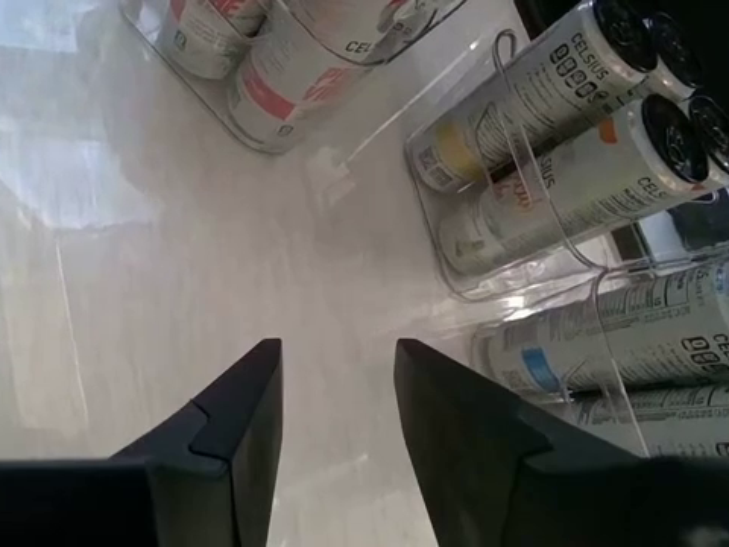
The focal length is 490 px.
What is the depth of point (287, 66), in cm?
25.7
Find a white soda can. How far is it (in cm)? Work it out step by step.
Position in the image: (292, 81)
Opposite edges: (243, 61), (318, 113)
Apparent size = sqrt((318 - 243)**2 + (113 - 61)**2) = 91 px
True size ~ 5.2 cm
Depth = focal length * true size / apparent size = 490 * 5.2 / 91 = 28.0 cm
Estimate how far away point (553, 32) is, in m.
0.29
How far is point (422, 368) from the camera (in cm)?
8.8
